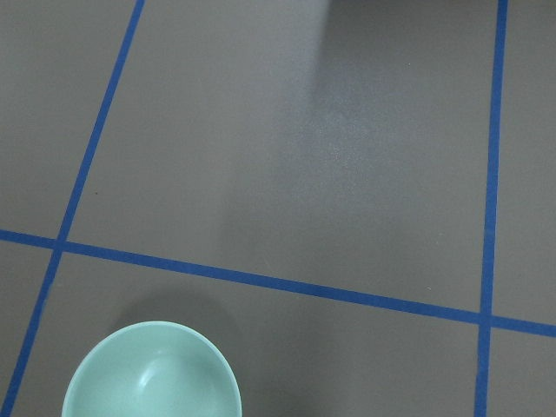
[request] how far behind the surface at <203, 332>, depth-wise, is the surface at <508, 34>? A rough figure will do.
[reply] 6 cm
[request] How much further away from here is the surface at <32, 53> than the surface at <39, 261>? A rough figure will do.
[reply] 6 cm
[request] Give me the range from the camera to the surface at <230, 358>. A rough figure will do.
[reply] 36 cm
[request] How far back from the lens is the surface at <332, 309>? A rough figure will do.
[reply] 36 cm
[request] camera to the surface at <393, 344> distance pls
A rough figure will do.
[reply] 35 cm
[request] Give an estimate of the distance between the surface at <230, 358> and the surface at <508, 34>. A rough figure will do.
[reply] 43 cm
